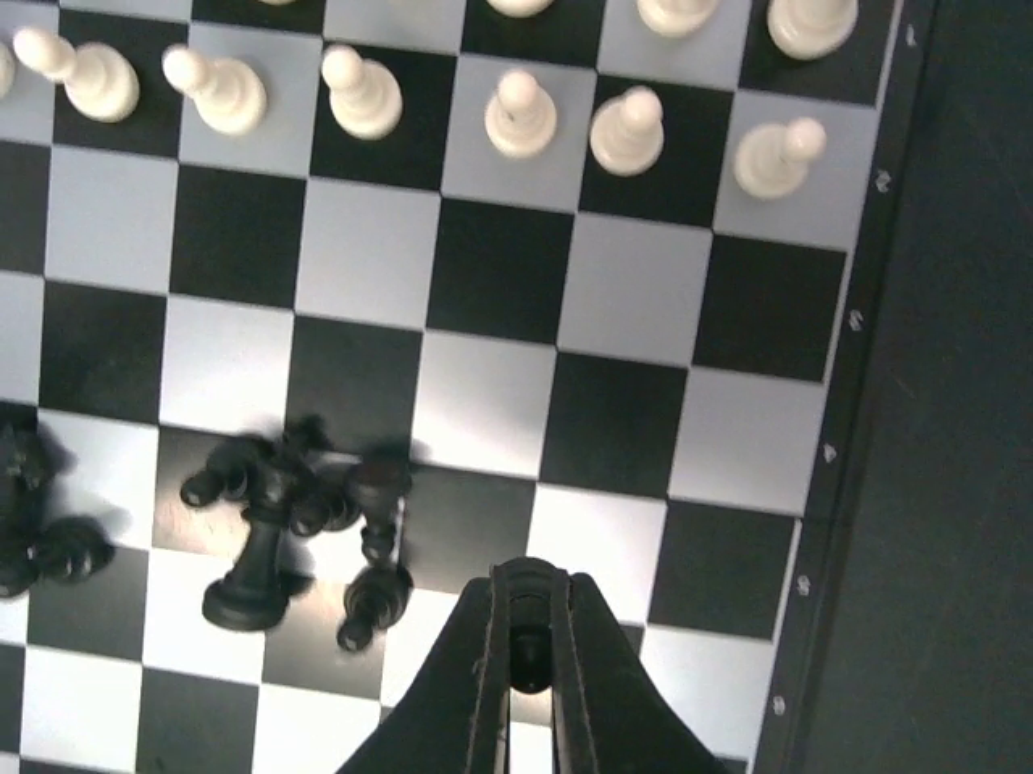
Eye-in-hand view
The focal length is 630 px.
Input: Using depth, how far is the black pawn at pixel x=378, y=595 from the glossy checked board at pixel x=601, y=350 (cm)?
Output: 8
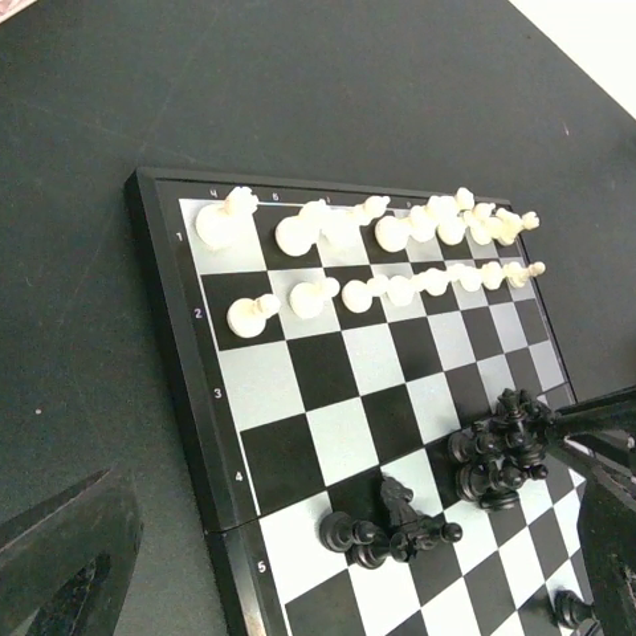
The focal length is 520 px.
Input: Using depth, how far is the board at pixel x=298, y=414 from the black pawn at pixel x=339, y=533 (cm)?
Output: 5
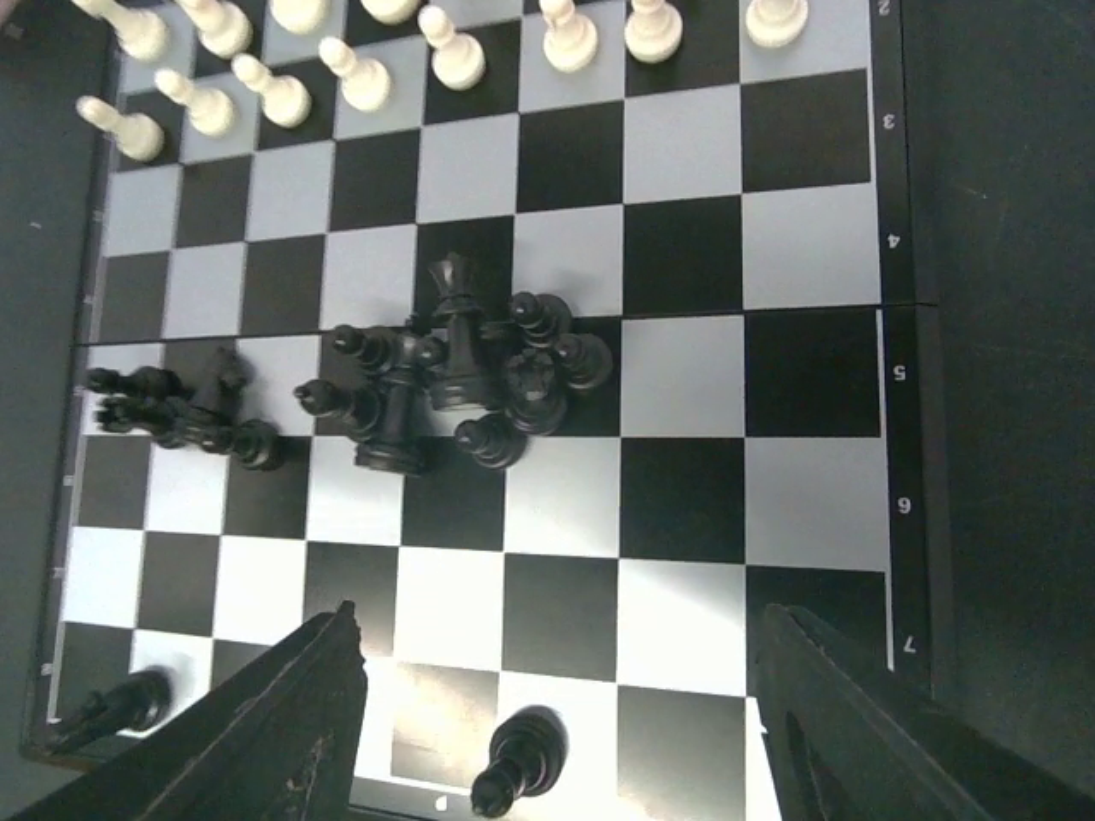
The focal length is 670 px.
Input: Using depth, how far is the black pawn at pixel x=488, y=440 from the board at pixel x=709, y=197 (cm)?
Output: 9
